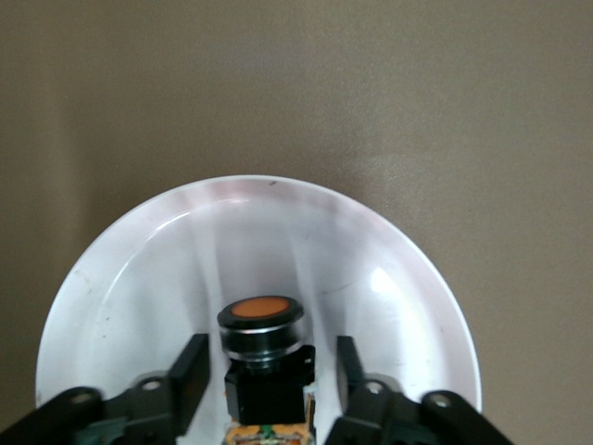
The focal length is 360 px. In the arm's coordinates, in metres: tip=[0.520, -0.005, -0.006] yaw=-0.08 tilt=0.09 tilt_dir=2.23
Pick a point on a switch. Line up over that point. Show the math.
Switch: at (270, 372)
Where the gripper would land: (275, 354)
Error right in the image ~ 0.002 m
Error up in the image ~ 0.005 m (as if seen from straight overhead; perspective puts the point's pixel below the landing spot)
Image right, in the arm's axes = (cos(yaw), sin(yaw)) = (cos(-0.08), sin(-0.08)) = (0.997, -0.080)
Image up, in the arm's axes = (-sin(yaw), cos(yaw)) = (0.080, 0.997)
Move = error right * image right + error up * image up = 0.002 * (0.997, -0.080) + 0.005 * (0.080, 0.997) = (0.002, 0.005) m
New position = tip + move = (0.520, -0.005) + (0.002, 0.005) = (0.522, 0.000) m
Length of the move = sqrt(0.002**2 + 0.005**2) = 0.005 m
Lined up before the move (within 0.02 m)? 0.005 < 0.02, so yes
